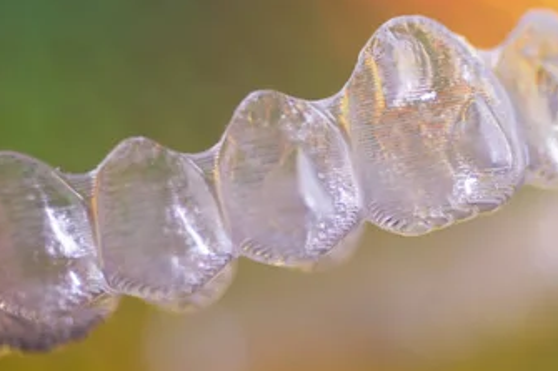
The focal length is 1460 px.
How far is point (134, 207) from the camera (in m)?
0.068
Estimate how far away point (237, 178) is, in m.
0.068
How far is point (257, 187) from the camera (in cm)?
6.8
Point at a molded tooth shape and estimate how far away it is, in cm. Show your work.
Location: (428, 128)
Endpoints: (395, 19), (457, 220)
Size in the image = sqrt((457 - 395)^2 + (220 - 19)^2) = 210 px
Actual size: about 1.0 cm
Distance from the camera = focal length * actual size / size in the image = 1460 * 1.0 / 210 = 7.0 cm
